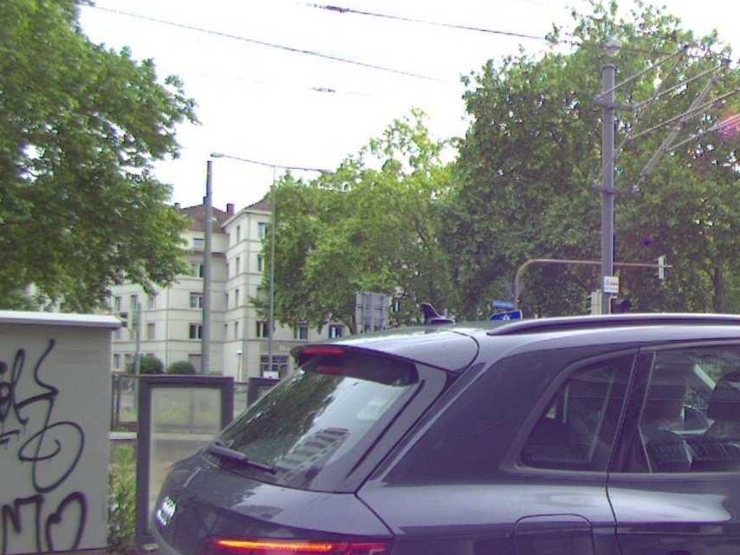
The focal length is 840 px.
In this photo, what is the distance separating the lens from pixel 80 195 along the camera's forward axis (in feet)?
109

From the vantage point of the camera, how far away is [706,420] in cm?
300

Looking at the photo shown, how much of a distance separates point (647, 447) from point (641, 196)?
35138 mm

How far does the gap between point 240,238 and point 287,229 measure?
17492 mm

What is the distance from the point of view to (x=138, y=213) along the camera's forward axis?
34.0 metres

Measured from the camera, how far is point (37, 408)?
4502 millimetres

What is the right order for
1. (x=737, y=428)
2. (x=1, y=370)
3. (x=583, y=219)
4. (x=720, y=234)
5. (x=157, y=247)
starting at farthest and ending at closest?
(x=583, y=219), (x=157, y=247), (x=720, y=234), (x=1, y=370), (x=737, y=428)

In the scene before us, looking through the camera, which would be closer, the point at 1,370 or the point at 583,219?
the point at 1,370

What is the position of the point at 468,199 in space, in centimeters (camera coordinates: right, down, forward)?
(541, -404, 4571)

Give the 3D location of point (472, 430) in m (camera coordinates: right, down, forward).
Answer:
(0.27, 0.38, 2.16)

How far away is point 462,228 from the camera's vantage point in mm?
45237

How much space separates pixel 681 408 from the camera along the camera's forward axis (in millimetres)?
3335

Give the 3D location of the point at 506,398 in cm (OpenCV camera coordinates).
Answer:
(36, 31, 221)

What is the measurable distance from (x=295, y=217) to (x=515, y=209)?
23631 mm

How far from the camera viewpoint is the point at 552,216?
43.8 meters

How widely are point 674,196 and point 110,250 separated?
2383 centimetres

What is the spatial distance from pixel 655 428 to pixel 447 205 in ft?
137

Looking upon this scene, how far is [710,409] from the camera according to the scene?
9.45 ft

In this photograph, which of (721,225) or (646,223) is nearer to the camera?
(721,225)

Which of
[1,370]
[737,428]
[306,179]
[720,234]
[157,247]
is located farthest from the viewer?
[306,179]

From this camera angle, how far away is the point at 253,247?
275 ft

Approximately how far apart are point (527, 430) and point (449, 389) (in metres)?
0.23

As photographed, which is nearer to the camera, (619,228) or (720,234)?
(720,234)
